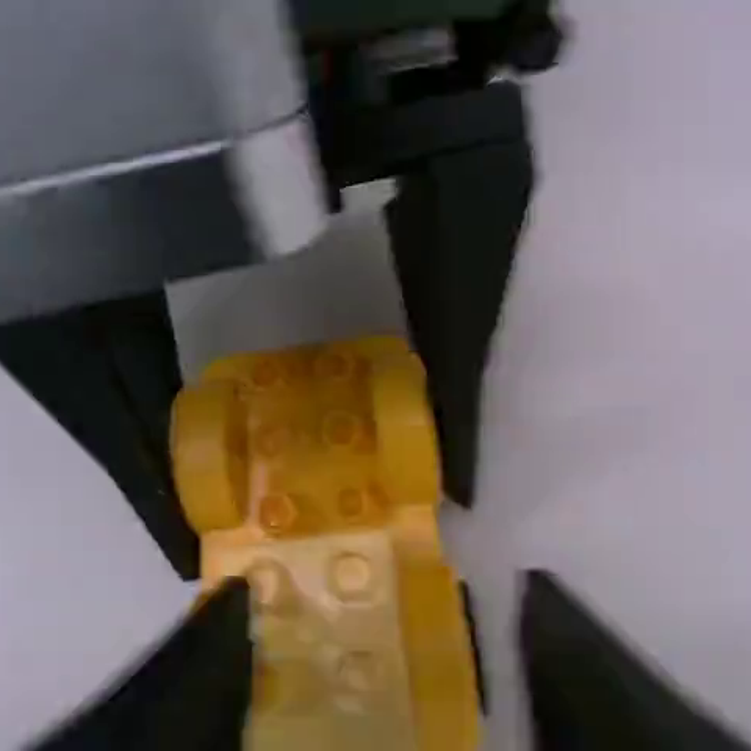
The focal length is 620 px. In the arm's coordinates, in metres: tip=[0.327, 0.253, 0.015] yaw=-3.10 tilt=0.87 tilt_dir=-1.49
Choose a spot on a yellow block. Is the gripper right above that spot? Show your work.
Yellow block: at (305, 454)
Spot straight below the gripper: (395, 615)
Gap right in the image ≈ -0.020 m
Gap up in the image ≈ 0.034 m
Image right, in the arm's axes = (cos(yaw), sin(yaw)) = (cos(-3.10), sin(-3.10)) = (-0.999, -0.042)
Image up, in the arm's axes = (-sin(yaw), cos(yaw)) = (0.042, -0.999)
Move = gap right × image right + gap up × image up = -0.020 × (-0.999, -0.042) + 0.034 × (0.042, -0.999) = (0.021, -0.033) m
Goal = tip + move = (0.327, 0.253) + (0.021, -0.033) = (0.348, 0.220) m
Distance to move = √(0.021² + (-0.033)²) = 0.039 m
Lined up (within 0.02 m)? 0.039 ≥ 0.02, so no
